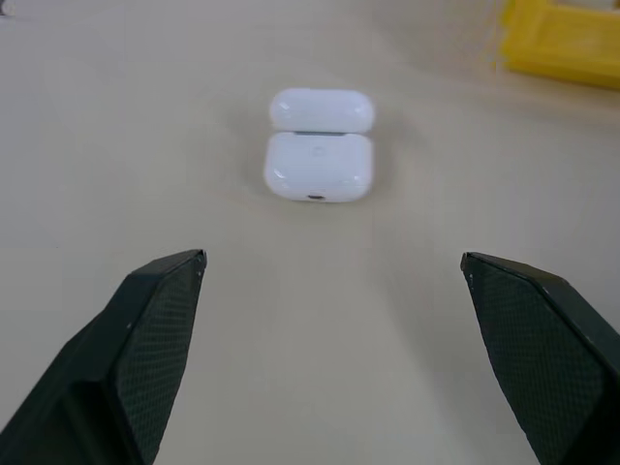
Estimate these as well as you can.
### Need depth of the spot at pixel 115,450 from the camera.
0.062 m

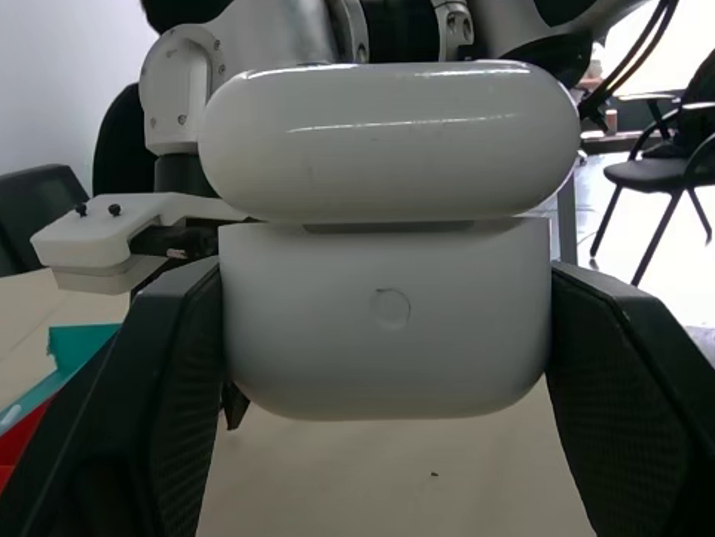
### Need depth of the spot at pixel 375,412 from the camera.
0.090 m

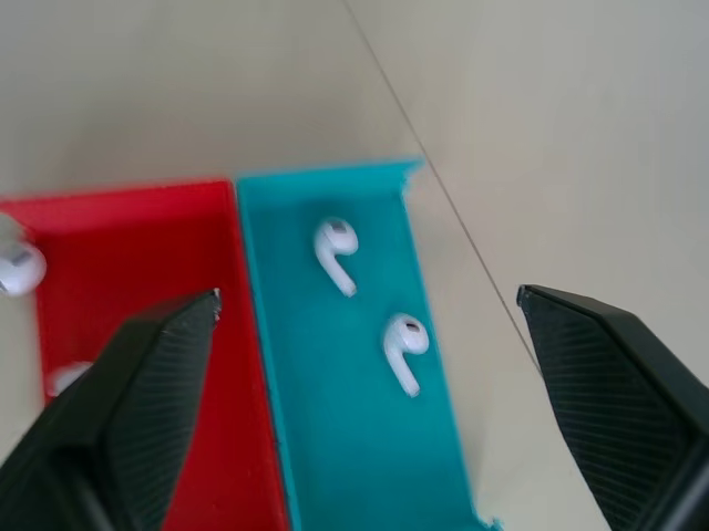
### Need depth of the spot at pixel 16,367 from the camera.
0.209 m

